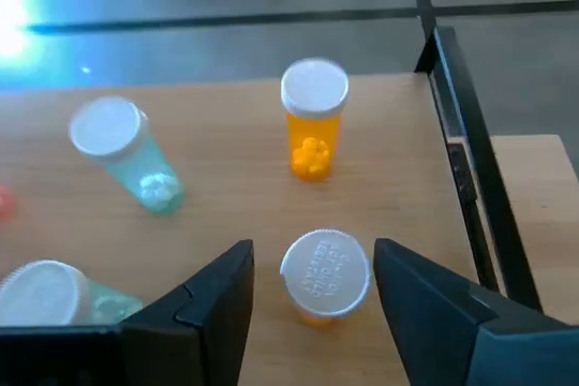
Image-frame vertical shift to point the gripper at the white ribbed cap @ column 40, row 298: Down
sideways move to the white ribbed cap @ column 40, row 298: Left 85 mm
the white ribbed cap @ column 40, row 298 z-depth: 104 mm
